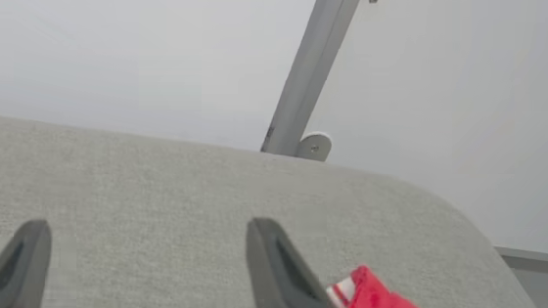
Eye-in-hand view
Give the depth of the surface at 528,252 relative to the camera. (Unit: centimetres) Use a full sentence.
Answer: Along the camera's viewing axis, the surface at 528,252 is 99.7 cm out.
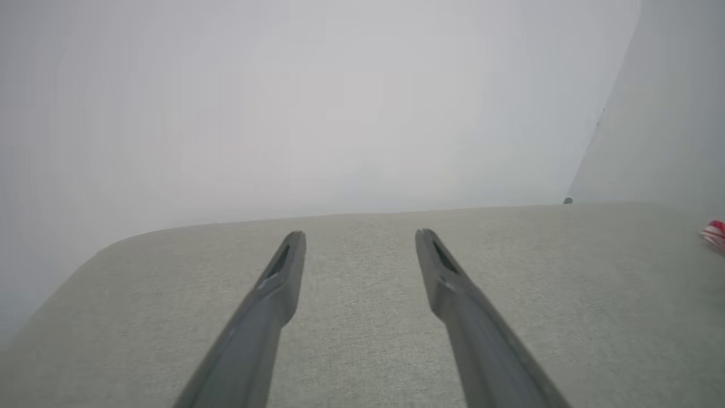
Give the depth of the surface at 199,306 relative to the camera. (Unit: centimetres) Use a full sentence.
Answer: Along the camera's viewing axis, the surface at 199,306 is 28.6 cm out.
